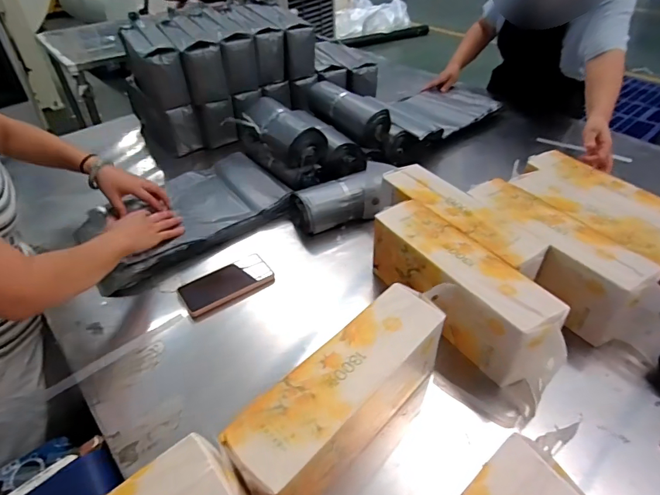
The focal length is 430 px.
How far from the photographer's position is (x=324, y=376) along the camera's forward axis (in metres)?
0.499

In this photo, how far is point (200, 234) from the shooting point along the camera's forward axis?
890mm

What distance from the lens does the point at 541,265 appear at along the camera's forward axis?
0.691 metres

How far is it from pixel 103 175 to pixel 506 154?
3.298 feet

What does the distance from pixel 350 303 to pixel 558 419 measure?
1.156 ft

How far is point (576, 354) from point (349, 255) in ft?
1.384

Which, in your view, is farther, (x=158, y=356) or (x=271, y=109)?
(x=271, y=109)

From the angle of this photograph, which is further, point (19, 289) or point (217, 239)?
point (217, 239)

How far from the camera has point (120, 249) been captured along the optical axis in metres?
0.731

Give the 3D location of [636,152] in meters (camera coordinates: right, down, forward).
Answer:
(0.798, -0.247, 1.122)

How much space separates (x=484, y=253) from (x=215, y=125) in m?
0.809

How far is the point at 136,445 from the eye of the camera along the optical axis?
57.6 cm

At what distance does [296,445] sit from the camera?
441 mm

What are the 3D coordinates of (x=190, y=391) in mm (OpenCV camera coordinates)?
(-203, 209, 629)

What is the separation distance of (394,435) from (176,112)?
2.982ft

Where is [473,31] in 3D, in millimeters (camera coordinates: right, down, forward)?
(468, -703, 1408)

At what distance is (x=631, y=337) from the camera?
0.664m

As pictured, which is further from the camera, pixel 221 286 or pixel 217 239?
pixel 217 239

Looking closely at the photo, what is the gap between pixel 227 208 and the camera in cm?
94.0

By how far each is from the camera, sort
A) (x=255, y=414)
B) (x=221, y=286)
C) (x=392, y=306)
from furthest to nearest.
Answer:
1. (x=221, y=286)
2. (x=392, y=306)
3. (x=255, y=414)

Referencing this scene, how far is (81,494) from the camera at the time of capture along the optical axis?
54.3 centimetres

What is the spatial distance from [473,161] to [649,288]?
0.660 m

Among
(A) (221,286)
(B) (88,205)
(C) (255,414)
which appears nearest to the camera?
(C) (255,414)
